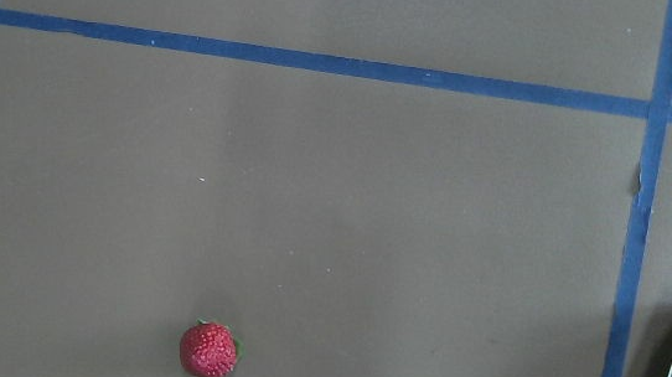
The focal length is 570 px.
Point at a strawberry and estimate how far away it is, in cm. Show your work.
Pixel: (207, 347)
Edges: (180, 343), (238, 357)
Span in the image = sqrt((238 - 180)^2 + (357 - 343)^2) = 60 px
Real span: about 3.3 cm
Distance = focal length * real span / span in the image = 570 * 3.3 / 60 = 31.4 cm
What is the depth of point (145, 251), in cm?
34.3
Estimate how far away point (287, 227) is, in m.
0.331
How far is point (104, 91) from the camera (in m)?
0.350
